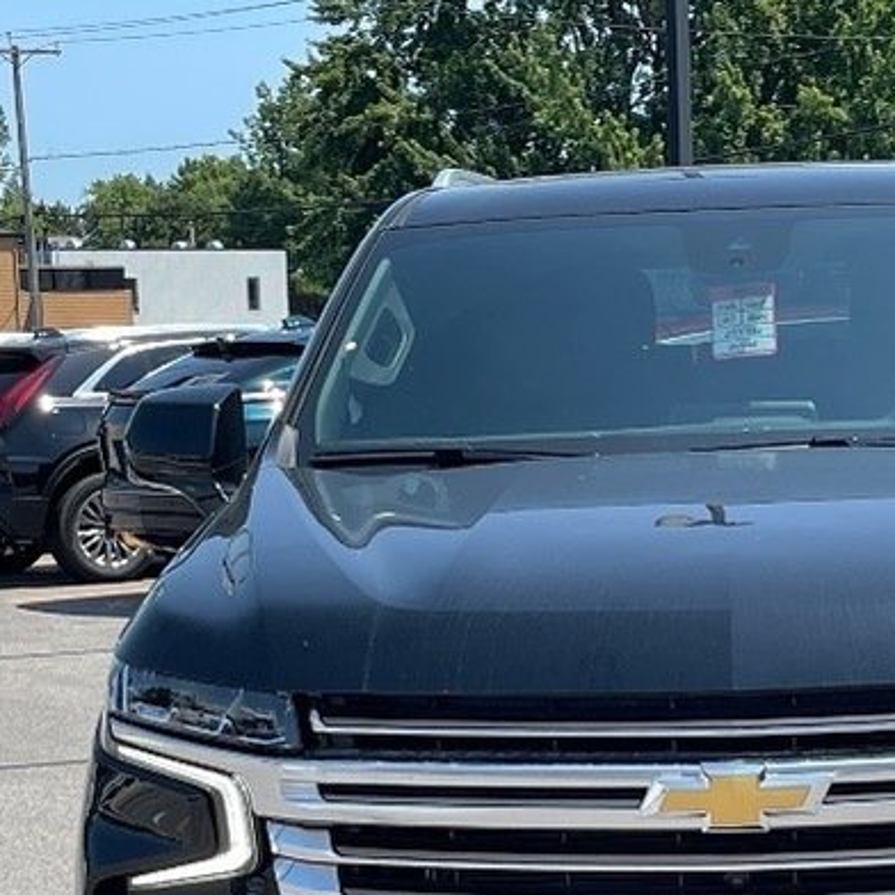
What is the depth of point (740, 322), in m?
5.254
